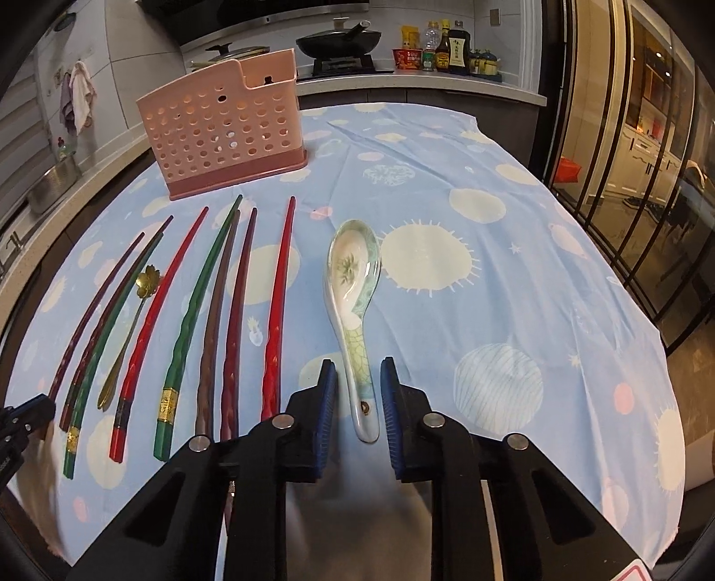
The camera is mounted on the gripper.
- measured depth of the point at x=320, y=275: 17 cm
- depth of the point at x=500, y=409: 11 cm
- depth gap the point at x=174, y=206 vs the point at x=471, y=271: 10 cm
